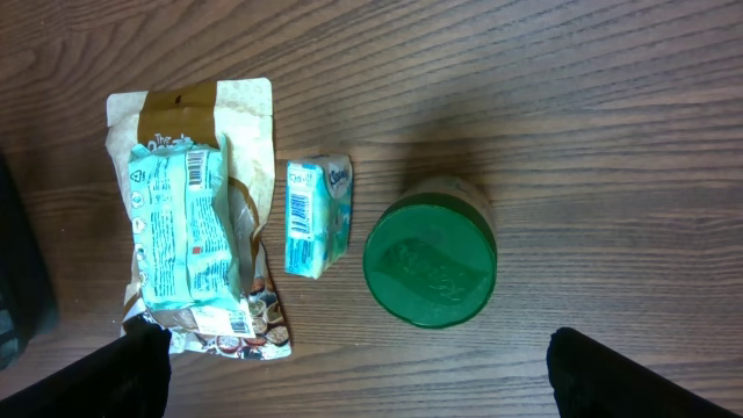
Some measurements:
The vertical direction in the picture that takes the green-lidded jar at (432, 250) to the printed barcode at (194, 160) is up.
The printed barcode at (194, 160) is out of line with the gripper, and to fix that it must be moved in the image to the right.
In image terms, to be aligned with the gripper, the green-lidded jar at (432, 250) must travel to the left.
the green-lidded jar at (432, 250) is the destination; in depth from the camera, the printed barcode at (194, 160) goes closer
